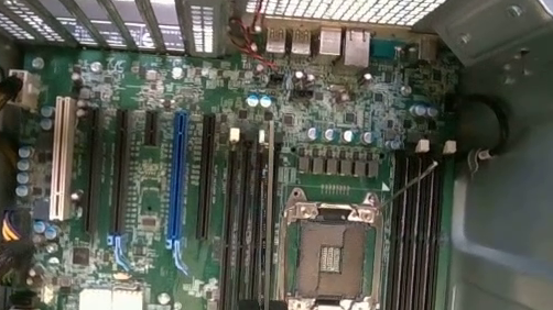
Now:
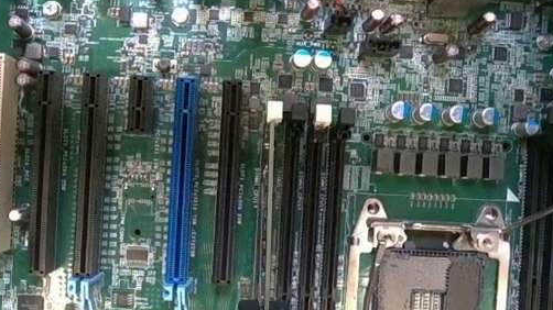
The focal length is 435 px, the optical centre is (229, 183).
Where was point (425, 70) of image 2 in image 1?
[331, 108]
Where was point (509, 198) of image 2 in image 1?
[383, 188]
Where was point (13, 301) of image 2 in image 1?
[70, 251]
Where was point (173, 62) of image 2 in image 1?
[172, 101]
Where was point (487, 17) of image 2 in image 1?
[366, 76]
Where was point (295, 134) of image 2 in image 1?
[247, 148]
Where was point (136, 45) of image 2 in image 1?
[149, 90]
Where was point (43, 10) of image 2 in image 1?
[90, 67]
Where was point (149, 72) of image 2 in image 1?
[157, 107]
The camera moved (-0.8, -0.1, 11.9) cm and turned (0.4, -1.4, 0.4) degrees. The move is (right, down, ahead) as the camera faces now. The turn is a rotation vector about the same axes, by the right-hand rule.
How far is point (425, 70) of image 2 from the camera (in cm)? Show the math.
Same point in image 1: (331, 108)
Lens distortion: small
With the camera's turn undone = (331, 108) rotated by (-0.4, 1.4, -0.4) degrees = (342, 110)
Parallax in x = 342 − 425 = -83 px
Pixels from centre = 342 − 229 = 113 px
Depth = (focal length × move right − pixels from centre × move ahead) ÷ parallax = (435 × (-0.8) − 113 × 11.9) ÷ (-83) = (-348 − 1344.7) ÷ (-83) = -1692.7 ÷ (-83) = 20.4 cm
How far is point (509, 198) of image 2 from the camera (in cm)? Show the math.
Same point in image 1: (383, 188)
Lens distortion: small
With the camera's turn undone = (383, 188) rotated by (-0.4, 1.4, -0.4) degrees = (395, 190)
Parallax in x = 395 − 509 = -114 px
Pixels from centre = 395 − 229 = 166 px
Depth = (focal length × move right − pixels from centre × move ahead) ÷ parallax = (435 × (-0.8) − 166 × 11.9) ÷ (-114) = (-348 − 1975.4) ÷ (-114) = -2323.4 ÷ (-114) = 20.4 cm
